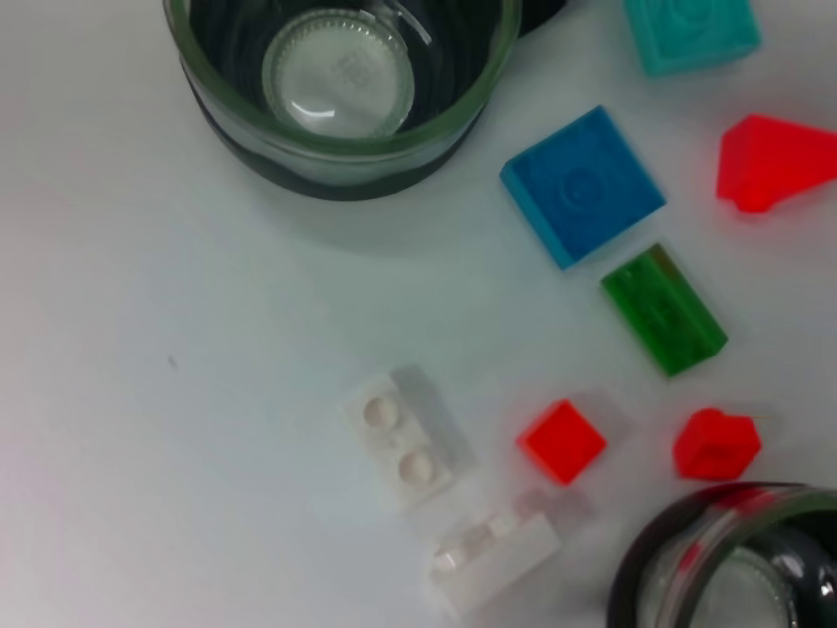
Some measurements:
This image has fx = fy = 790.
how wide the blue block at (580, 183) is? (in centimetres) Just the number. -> 3.4
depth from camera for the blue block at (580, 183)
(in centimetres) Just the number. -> 21.0
